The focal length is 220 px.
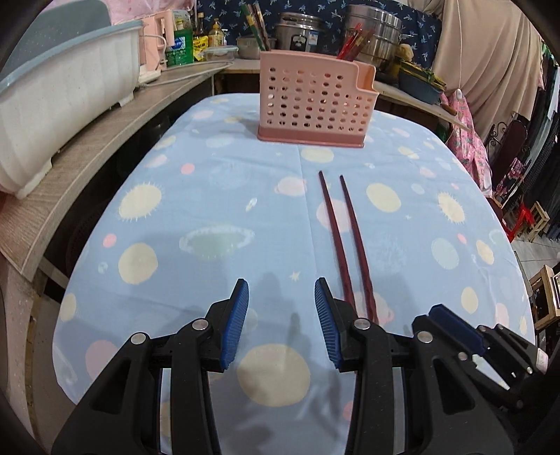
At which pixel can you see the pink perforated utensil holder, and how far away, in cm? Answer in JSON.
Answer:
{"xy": [313, 99], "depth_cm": 27.2}

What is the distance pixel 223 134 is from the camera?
0.33 m

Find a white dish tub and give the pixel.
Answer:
[66, 102]

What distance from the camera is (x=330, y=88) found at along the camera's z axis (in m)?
0.25

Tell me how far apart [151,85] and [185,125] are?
0.674 ft

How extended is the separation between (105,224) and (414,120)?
1.11 metres

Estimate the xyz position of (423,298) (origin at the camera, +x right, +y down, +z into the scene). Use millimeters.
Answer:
(145, 72, 175)

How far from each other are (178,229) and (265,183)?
116mm

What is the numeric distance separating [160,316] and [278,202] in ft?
0.55

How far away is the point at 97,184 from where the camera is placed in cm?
47.3

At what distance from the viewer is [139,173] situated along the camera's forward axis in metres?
0.26

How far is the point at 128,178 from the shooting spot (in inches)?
10.08

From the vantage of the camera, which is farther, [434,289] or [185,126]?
[185,126]

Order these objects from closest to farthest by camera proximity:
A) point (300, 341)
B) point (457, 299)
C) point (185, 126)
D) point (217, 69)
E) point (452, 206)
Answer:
point (300, 341) < point (457, 299) < point (452, 206) < point (185, 126) < point (217, 69)

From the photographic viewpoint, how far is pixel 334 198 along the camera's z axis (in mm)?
250

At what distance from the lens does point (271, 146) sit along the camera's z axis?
313 mm

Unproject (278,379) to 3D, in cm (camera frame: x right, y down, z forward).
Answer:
(-0.2, 11.3, 13.1)

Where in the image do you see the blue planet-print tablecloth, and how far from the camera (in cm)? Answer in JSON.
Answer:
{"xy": [209, 209], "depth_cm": 22.7}

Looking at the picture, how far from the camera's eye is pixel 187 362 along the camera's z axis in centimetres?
5.5

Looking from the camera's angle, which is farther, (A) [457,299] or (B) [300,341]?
(A) [457,299]
